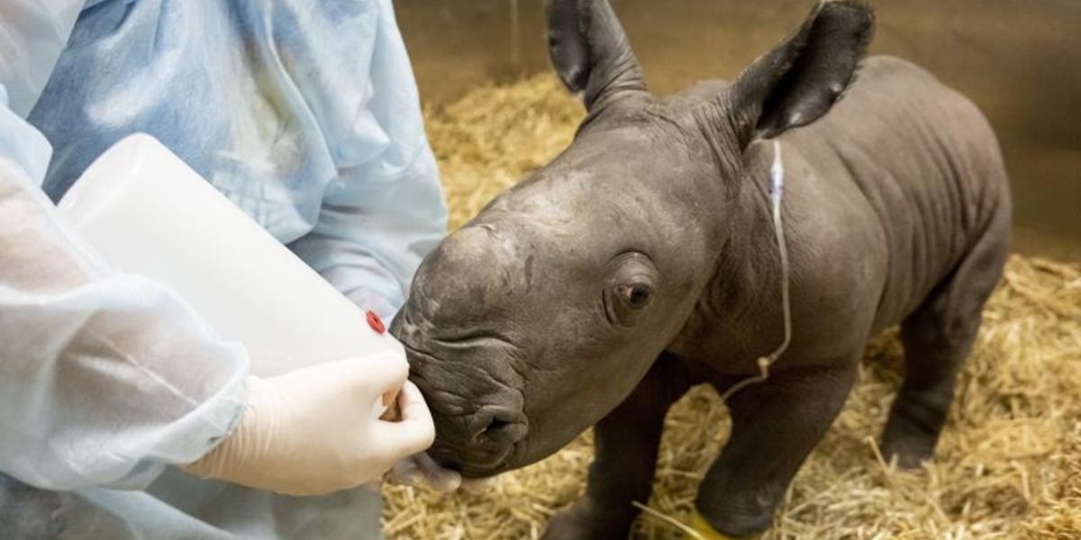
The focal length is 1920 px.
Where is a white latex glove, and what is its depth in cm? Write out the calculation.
Location: (322, 427)
Edges: (186, 469), (422, 398)
Apparent size = √((422 − 186)² + (469 − 398)²) = 246 px
Physical size ≈ 14.2 cm
Depth = focal length × physical size ÷ apparent size = 1920 × 14.2 ÷ 246 = 110.8 cm
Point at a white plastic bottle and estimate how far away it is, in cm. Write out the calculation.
Location: (214, 260)
Edges: (85, 173), (367, 355)
Apparent size = √((367 − 85)² + (355 − 173)²) = 336 px
Physical size ≈ 19.7 cm
Depth = focal length × physical size ÷ apparent size = 1920 × 19.7 ÷ 336 = 112.6 cm
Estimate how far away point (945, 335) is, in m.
1.682
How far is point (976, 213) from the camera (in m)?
1.647
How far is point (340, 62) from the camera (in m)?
1.270
